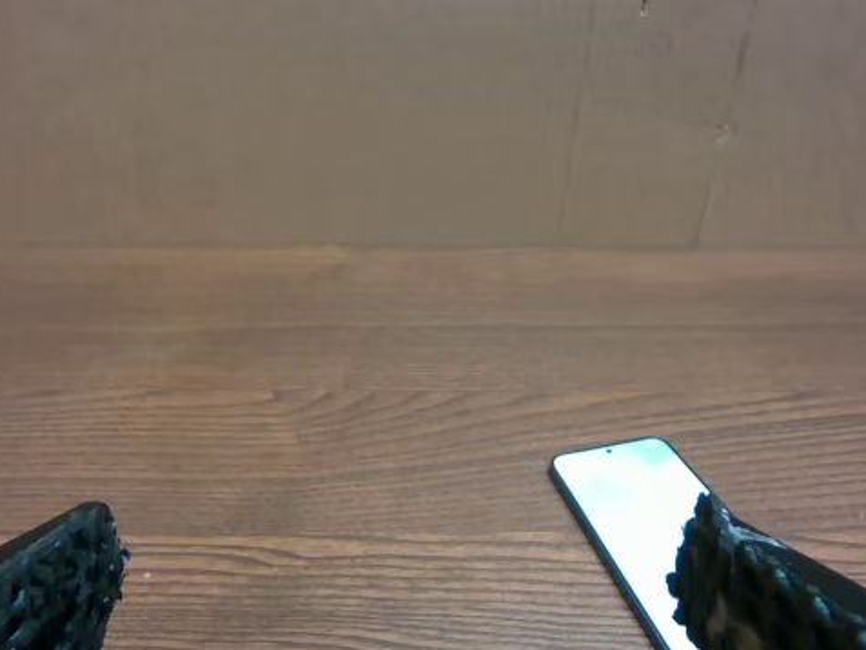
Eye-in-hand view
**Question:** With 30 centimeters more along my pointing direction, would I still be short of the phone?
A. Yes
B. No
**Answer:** B. No

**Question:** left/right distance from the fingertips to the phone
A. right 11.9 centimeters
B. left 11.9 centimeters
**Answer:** A. right 11.9 centimeters

